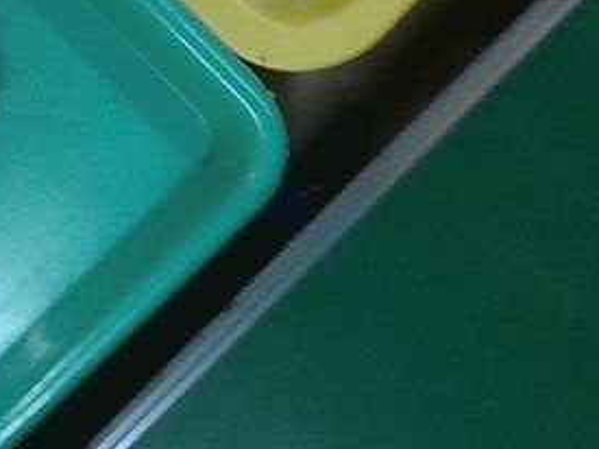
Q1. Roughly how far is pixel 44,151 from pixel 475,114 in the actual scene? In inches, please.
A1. Around 5.5in, point to point.

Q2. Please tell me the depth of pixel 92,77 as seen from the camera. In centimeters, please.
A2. Around 32.4cm.

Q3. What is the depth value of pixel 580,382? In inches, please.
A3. Roughly 12.1in.

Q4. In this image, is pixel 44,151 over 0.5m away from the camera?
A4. no

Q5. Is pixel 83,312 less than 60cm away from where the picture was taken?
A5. yes

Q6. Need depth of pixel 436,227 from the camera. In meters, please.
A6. The depth is 0.289m.

